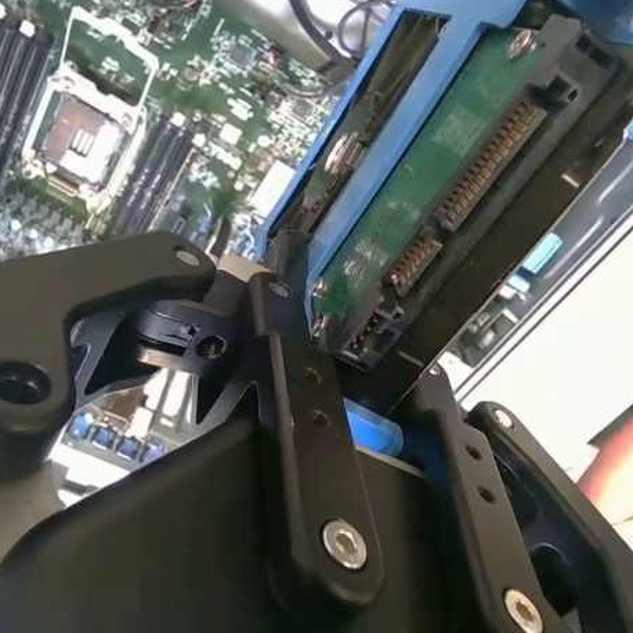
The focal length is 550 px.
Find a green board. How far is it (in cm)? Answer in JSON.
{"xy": [489, 79], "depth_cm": 10.2}
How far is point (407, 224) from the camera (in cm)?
10.9
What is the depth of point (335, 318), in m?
0.12
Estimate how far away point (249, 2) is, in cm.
39.7
